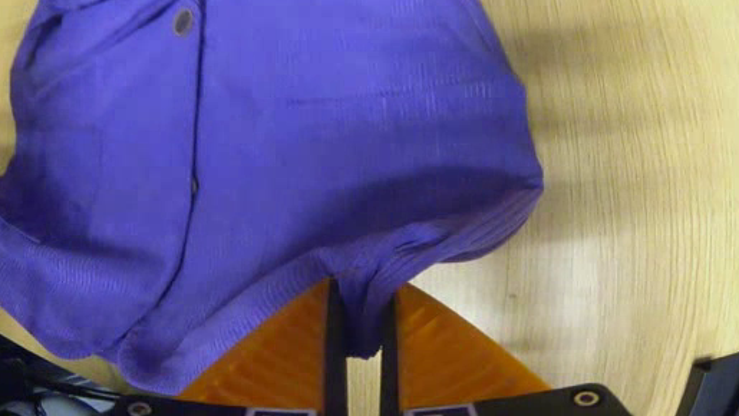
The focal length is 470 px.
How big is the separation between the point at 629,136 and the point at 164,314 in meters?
0.296

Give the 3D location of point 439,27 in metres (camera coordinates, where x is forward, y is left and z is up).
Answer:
(0.229, -0.040, 0.109)

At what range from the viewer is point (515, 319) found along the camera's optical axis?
23.1 cm

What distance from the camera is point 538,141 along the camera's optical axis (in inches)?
8.90

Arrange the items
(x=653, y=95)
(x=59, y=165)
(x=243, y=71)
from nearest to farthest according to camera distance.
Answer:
1. (x=653, y=95)
2. (x=243, y=71)
3. (x=59, y=165)

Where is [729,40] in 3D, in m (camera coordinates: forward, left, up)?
(0.192, -0.216, 0.092)

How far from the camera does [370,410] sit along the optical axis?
0.253 meters

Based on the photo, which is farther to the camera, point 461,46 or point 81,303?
point 81,303

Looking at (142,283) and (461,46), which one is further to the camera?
(142,283)

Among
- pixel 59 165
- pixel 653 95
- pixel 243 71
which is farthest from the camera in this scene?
pixel 59 165

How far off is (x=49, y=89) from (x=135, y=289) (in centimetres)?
19.8

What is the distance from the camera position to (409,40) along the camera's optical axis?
0.233 meters

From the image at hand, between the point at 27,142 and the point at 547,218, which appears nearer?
the point at 547,218

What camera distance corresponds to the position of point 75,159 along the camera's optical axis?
293mm

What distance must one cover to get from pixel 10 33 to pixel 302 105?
407 millimetres

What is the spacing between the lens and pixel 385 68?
237 millimetres

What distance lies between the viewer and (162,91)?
27.1cm

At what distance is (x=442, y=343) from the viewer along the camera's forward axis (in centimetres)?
10.9

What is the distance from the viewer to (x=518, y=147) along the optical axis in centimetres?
22.1

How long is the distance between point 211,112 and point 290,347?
0.661 feet

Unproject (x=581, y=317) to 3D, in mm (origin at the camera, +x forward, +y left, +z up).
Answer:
(221, -111, -72)

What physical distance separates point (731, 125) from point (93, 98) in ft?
1.385
